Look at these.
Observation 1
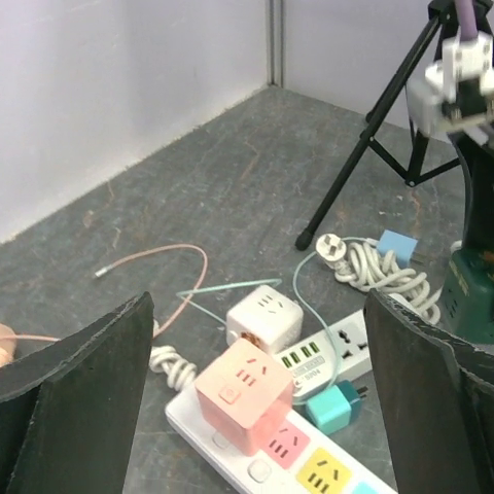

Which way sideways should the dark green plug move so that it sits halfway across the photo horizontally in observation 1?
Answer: Left
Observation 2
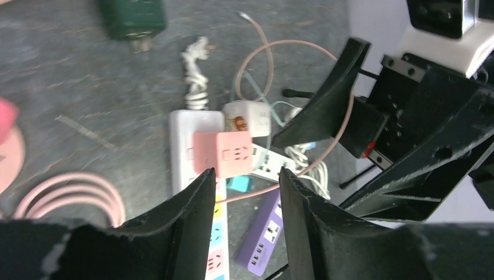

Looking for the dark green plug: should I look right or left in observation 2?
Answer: Left
